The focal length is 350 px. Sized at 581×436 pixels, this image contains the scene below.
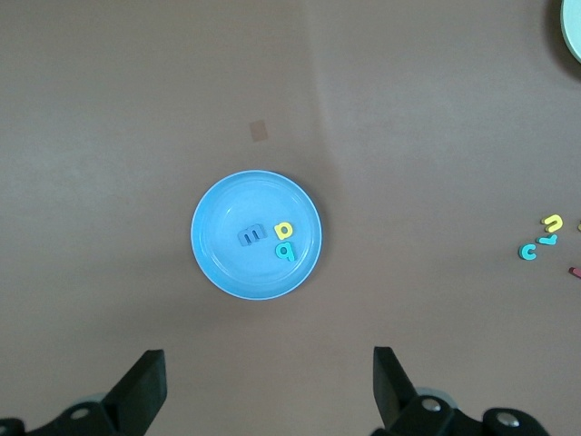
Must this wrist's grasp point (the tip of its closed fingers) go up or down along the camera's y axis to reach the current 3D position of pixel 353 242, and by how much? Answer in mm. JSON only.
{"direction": "up", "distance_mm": 31}

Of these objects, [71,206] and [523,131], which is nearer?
[523,131]

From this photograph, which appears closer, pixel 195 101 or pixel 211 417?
pixel 195 101

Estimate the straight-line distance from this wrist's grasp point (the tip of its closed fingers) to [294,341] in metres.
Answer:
0.432

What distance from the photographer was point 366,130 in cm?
53.1

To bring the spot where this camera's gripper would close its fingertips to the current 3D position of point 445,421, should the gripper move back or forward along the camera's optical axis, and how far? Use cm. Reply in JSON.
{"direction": "back", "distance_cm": 6.8}

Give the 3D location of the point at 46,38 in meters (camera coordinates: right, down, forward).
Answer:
(-0.372, -0.276, 0.526)

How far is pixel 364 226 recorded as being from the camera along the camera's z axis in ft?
1.801

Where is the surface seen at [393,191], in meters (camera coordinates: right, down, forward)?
(0.154, -0.047, 0.541)

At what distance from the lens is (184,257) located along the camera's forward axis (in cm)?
56.3

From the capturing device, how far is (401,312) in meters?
0.564

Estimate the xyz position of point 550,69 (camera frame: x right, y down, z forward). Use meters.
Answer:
(0.378, -0.224, 0.513)

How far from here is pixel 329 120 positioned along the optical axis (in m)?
0.530

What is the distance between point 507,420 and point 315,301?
478 mm

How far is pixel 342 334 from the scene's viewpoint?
57.2 centimetres

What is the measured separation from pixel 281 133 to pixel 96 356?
0.483 metres

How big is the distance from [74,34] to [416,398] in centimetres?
64.9

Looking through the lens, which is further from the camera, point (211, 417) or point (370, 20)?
point (211, 417)

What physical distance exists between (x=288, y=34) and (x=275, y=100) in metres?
0.096

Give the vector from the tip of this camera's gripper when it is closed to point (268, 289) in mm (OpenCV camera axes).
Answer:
(-29, 43, 387)

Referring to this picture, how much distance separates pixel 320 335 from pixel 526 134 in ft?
1.455

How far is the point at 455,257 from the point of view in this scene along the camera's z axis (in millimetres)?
551

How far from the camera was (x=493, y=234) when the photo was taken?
21.46 inches

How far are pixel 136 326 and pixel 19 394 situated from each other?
245 mm

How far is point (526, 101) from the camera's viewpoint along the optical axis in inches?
20.44
